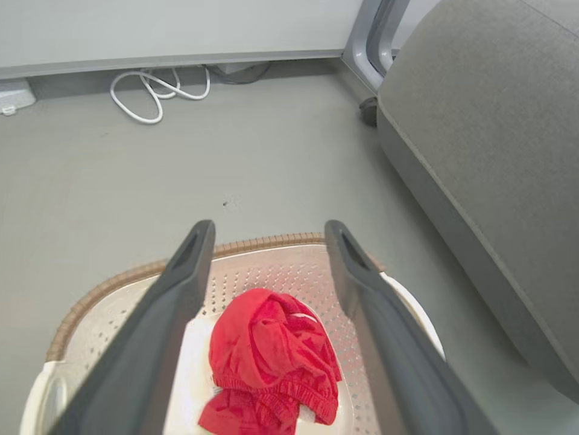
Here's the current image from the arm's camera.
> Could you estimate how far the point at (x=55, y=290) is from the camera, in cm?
36.1
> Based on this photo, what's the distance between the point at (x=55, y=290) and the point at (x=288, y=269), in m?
0.300
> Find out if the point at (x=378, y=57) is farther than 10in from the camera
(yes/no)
Yes.
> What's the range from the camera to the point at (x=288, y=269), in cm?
33.0
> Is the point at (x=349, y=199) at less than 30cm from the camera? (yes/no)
No.
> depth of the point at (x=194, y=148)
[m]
0.529
